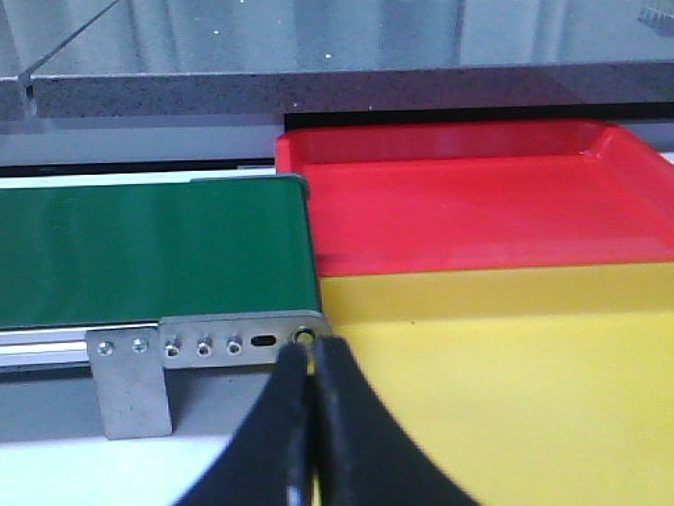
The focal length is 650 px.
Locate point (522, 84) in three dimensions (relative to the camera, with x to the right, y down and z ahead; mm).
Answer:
(167, -152, 586)

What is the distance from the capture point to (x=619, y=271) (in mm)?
415

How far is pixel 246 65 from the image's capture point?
57.9 cm

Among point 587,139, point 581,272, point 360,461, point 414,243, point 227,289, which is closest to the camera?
point 360,461

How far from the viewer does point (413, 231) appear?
0.507m

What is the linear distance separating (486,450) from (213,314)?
14.8 cm

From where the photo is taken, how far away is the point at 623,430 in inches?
13.33

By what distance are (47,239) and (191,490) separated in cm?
32.8

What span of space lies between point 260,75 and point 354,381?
499mm

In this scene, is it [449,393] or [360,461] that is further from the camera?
[449,393]

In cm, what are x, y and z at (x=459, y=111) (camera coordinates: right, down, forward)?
(11.6, -13.5, 61.5)

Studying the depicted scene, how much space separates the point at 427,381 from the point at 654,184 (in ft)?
0.987

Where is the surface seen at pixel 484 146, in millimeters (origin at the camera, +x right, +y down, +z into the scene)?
(140, -101, 619)

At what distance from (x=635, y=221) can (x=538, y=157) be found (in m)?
0.130

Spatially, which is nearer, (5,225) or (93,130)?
(5,225)

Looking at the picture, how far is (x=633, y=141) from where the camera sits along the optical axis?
584 millimetres

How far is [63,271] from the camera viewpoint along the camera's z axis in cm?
33.5

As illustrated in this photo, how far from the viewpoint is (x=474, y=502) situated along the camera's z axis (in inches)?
2.73

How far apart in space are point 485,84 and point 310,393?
0.535 m

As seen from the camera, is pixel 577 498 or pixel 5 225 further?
pixel 5 225

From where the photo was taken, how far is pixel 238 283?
1.076ft

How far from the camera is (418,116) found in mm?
616

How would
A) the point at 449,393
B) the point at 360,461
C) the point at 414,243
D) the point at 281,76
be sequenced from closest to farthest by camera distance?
the point at 360,461
the point at 449,393
the point at 414,243
the point at 281,76
